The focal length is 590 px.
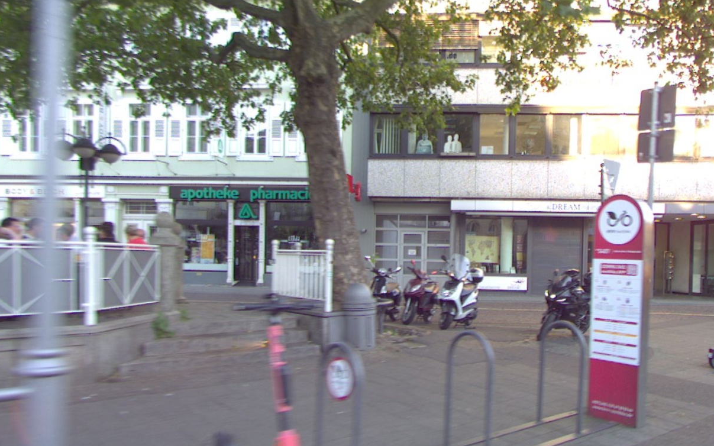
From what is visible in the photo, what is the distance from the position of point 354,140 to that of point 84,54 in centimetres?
2090

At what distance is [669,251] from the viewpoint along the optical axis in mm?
24295

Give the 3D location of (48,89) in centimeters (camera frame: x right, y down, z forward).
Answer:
(-107, -44, 215)

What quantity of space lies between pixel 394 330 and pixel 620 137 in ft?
66.8

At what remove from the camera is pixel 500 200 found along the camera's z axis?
68.6 ft

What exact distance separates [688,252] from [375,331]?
20.7 m

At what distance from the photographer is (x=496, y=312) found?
14.9 meters

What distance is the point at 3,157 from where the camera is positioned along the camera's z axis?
25.1 metres

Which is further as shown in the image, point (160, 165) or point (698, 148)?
point (160, 165)

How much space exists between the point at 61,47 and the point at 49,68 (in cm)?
8

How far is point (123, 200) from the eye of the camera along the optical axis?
80.8ft

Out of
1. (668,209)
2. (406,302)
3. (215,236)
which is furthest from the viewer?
(215,236)

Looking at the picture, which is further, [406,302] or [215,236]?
[215,236]

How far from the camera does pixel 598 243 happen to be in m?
5.49

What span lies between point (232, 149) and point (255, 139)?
437 centimetres

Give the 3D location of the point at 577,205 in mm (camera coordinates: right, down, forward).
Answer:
(7840, -603, 20462)

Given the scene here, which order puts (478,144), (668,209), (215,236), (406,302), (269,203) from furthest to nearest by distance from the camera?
(215,236) → (478,144) → (269,203) → (668,209) → (406,302)

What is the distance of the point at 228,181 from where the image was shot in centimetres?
2340

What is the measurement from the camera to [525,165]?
21.5m

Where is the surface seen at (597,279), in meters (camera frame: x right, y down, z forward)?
(2.31, 0.52, 5.48)

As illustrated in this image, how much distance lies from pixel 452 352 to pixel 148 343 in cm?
400

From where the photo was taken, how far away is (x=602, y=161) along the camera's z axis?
40.1 feet
